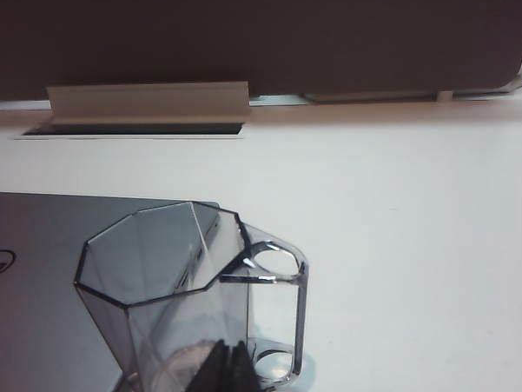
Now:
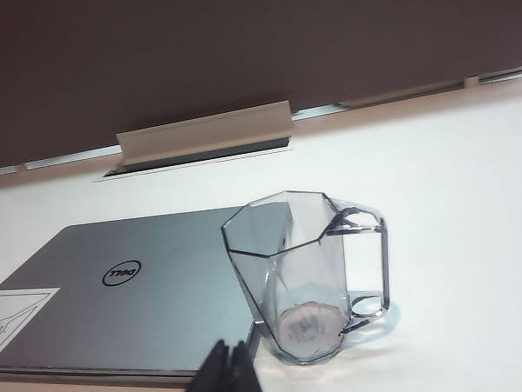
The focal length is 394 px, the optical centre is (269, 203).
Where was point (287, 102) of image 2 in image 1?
[245, 84]
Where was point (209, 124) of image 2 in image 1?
[156, 94]
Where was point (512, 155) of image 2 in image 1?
[475, 186]
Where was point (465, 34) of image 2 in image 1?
[448, 42]
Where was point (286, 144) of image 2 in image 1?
[237, 131]
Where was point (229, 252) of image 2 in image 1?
[78, 288]
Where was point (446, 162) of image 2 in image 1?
[403, 182]
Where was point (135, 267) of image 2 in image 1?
[7, 260]
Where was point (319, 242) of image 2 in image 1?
[206, 290]
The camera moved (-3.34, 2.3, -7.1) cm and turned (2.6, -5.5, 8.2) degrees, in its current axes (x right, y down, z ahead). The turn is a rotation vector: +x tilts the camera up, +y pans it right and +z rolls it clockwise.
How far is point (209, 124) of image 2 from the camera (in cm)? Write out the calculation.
Match in image 1: (156, 94)
Lens distortion: small
Corrected for the turn = (156, 94) rotated by (-2.6, 5.5, -8.2) degrees = (184, 129)
Parallax in x = 184 - 209 = -25 px
Pixels from centre = 184 - 269 = -85 px
Depth = (focal length * move right - pixels from centre * move ahead) / parallax = (394 * (-3.34) - (-85) * (-7.1)) / (-25) = (-1315.96 - 603.5) / (-25) = -1919.46 / (-25) = 76.8 cm
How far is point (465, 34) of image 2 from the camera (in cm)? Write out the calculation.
Match in image 1: (448, 42)
Lens distortion: small
Corrected for the turn = (448, 42) rotated by (-2.6, 5.5, -8.2) degrees = (467, 28)
Parallax in y = 28 - 34 = -6 px, too small to triangulate
Depth by eye ≈ 64.4 cm
